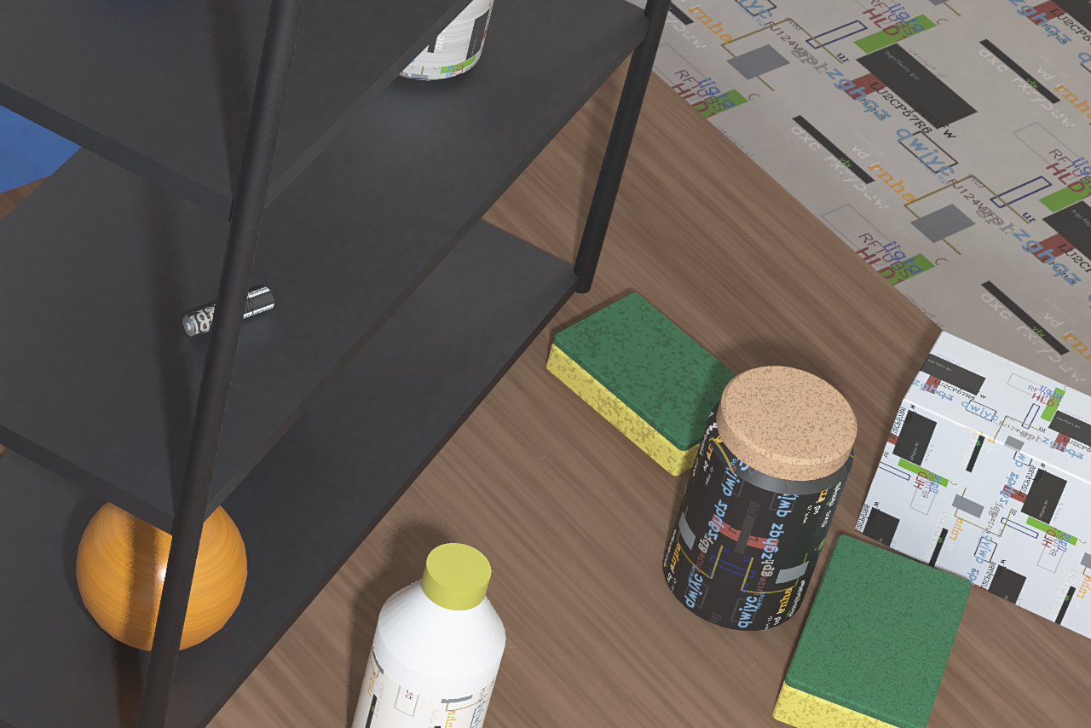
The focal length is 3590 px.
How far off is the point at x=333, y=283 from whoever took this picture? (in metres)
1.67 meters.
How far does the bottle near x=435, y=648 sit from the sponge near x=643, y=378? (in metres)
0.33 meters.
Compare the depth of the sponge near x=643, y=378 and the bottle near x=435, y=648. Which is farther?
The sponge.
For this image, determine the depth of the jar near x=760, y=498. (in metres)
1.76 meters.
